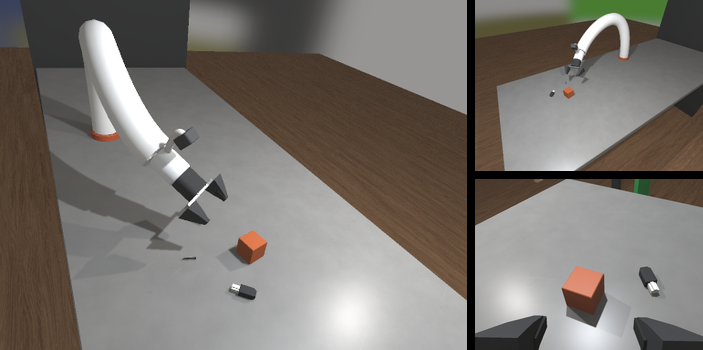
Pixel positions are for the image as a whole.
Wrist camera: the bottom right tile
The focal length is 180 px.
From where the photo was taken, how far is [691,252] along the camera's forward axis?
315 millimetres

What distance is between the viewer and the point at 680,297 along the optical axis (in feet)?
0.830

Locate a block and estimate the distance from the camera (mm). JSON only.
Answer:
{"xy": [584, 290], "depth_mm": 223}

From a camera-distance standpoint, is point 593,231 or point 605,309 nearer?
point 605,309

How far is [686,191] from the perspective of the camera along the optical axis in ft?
6.697

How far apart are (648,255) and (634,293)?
0.293 ft

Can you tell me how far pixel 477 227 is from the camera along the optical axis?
433mm

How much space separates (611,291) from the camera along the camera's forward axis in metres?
0.270

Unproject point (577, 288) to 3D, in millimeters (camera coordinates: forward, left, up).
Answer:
(225, 15, -31)

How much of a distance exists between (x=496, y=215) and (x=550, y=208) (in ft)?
0.479

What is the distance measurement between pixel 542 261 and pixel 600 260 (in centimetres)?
10.8

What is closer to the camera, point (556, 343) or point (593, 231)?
point (556, 343)

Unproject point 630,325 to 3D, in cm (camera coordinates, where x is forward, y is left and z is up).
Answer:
(23.0, -5.4, -8.0)

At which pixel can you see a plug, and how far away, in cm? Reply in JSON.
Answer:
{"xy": [649, 279], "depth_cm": 26.4}

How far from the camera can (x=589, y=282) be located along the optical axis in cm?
23.1

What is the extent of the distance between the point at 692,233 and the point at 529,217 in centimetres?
37.7

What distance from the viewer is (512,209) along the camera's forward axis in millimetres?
487

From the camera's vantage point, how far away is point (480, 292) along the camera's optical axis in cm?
28.8
